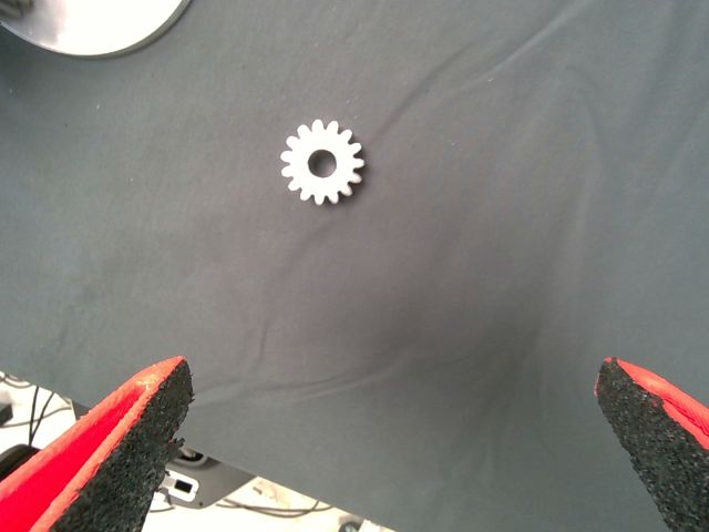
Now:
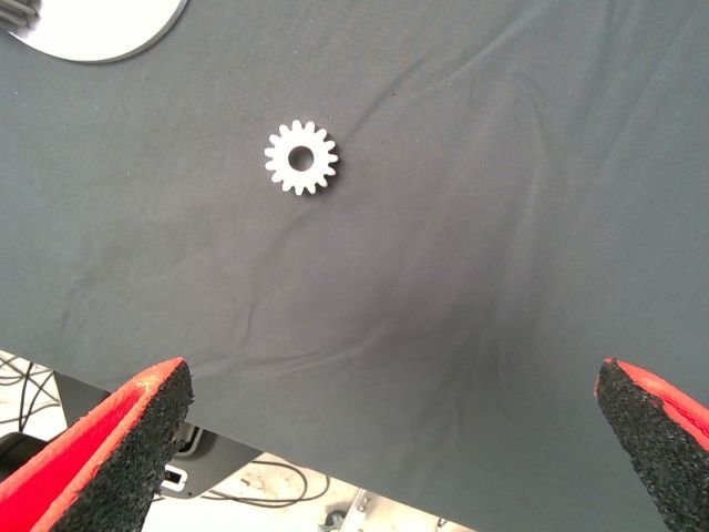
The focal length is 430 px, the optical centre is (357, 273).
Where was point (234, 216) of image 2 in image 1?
[246, 227]
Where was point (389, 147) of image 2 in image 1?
[421, 151]
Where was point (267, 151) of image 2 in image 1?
[284, 155]
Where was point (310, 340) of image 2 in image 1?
[329, 365]
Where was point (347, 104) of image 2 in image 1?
[374, 102]
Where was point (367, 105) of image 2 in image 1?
[397, 104]
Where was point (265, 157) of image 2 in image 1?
[281, 162]
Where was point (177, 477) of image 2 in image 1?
[188, 486]
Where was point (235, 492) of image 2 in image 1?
[247, 500]
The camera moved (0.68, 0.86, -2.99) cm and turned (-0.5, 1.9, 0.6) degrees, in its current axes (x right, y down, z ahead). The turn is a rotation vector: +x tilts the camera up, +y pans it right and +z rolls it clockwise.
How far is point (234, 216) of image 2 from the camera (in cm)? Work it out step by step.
In image 1: (246, 227)
Lens distortion: small
Without the rotation = (246, 227) rotated by (0.5, -1.9, -0.6) degrees = (230, 224)
Shift in y = 224 - 216 = 8 px, too small to triangulate
Estimated depth ~ 27.5 cm
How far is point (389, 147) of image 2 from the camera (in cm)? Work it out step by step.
In image 1: (421, 151)
Lens distortion: small
Without the rotation = (421, 151) rotated by (0.5, -1.9, -0.6) degrees = (405, 147)
Shift in x = 405 - 389 = 16 px
Pixels from centre = 405 - 357 = 48 px
Depth = (focal length * move right - pixels from centre * move ahead) / shift = (430 * 0.68 - 48 * (-2.99)) / 16 = (292.4 - (-143.52)) / 16 = 435.92 / 16 = 27.2 cm
